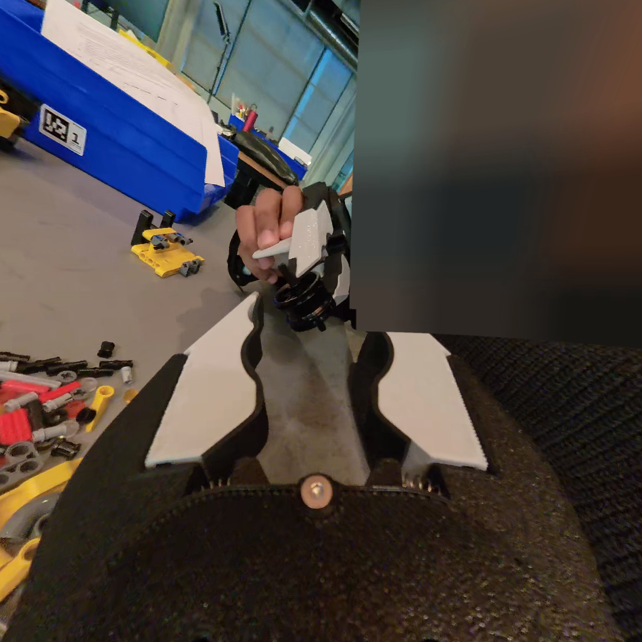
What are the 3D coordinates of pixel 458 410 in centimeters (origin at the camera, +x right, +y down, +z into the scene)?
(3.7, 2.4, 7.3)

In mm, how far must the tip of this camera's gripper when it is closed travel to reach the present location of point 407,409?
91

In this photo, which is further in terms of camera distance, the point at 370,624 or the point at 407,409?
the point at 407,409

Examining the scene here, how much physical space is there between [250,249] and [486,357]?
201mm

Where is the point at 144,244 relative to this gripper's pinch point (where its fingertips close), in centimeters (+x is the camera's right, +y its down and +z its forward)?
(-17.1, -5.9, 10.9)

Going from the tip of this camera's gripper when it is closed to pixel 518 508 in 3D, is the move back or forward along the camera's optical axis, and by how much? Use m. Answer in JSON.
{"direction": "back", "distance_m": 0.099}

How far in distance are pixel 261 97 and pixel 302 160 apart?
3.997 m

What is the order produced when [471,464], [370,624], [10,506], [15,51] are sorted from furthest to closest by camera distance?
[15,51] > [10,506] > [471,464] > [370,624]

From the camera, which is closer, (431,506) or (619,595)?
(431,506)

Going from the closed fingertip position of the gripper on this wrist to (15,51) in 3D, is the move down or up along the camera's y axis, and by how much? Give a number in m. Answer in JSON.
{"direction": "up", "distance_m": 0.236}

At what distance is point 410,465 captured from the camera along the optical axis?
66mm

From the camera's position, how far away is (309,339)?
1.062 feet

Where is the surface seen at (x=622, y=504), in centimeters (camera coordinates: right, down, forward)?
(12.9, 7.9, 11.5)

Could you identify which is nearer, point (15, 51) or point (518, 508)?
point (518, 508)

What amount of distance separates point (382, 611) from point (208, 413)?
0.054 metres

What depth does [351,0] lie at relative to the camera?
351.3cm

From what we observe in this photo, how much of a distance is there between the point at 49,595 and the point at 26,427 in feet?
0.364

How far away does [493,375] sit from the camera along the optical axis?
0.181 metres

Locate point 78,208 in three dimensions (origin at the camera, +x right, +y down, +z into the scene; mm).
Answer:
(-233, -108, 258)

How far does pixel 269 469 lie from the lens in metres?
0.170

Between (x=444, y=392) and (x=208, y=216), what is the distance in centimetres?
46.6

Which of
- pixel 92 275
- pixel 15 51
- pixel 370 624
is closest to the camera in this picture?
pixel 370 624

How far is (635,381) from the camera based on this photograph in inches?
4.81

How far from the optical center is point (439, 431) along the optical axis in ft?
0.221

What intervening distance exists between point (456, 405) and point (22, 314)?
8.84 inches

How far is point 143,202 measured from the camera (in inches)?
13.22

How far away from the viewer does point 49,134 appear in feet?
0.955
